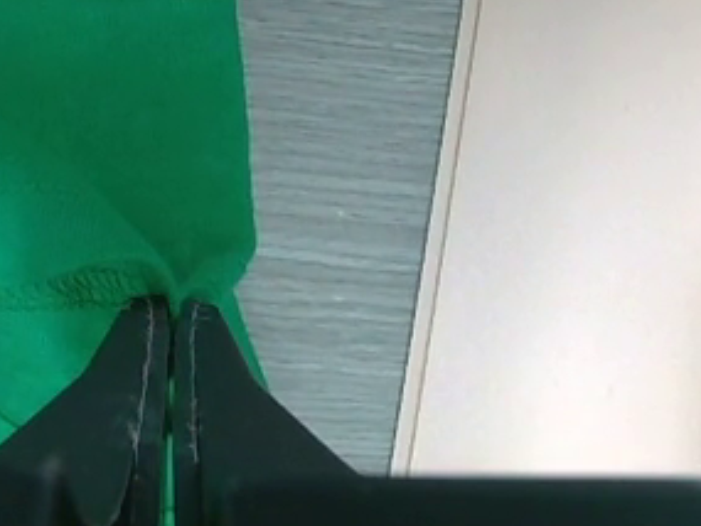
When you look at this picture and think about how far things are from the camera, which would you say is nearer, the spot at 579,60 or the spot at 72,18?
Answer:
the spot at 72,18
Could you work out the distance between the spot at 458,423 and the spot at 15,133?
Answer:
134 mm
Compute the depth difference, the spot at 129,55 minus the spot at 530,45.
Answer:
-33 mm
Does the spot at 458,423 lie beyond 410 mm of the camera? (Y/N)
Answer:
N
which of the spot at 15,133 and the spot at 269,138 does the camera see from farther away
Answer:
the spot at 269,138
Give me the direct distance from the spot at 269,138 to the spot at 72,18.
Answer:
56 mm
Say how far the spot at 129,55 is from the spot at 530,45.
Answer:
96 mm
